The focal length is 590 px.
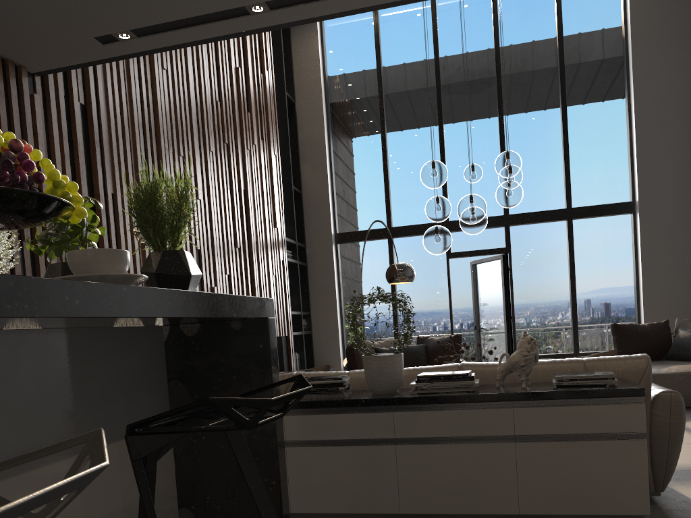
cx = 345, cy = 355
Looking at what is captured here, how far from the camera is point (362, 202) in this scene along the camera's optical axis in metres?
9.10

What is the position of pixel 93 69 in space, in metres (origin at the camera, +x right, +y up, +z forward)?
(-1.69, 1.92, 3.96)

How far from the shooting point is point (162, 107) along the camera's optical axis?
4.77 m

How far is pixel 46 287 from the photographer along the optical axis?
74 cm

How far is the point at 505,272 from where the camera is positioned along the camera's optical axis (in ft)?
28.4

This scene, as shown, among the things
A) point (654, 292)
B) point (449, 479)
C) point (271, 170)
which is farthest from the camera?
point (654, 292)

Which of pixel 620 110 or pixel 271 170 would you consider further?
pixel 620 110

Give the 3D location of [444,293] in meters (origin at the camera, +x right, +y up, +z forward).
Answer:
(1.49, 0.94, 8.90)

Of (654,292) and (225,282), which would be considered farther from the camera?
(654,292)

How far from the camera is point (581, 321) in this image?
8.48 meters

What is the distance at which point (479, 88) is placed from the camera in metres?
8.61

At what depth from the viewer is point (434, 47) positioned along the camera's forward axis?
861 centimetres

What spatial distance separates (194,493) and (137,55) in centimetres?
276

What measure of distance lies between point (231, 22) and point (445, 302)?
6.33 meters

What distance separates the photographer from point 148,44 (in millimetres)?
3166

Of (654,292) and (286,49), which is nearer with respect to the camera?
(654,292)

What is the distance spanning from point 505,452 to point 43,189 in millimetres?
2938

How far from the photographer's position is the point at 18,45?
3080 millimetres

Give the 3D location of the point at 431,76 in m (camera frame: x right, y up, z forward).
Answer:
(1.27, 4.13, 8.75)

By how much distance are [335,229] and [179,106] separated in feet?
14.0

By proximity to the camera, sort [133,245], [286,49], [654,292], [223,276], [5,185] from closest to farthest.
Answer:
1. [5,185]
2. [133,245]
3. [223,276]
4. [654,292]
5. [286,49]

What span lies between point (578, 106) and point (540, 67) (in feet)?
2.59

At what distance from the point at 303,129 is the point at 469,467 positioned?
7.38 metres
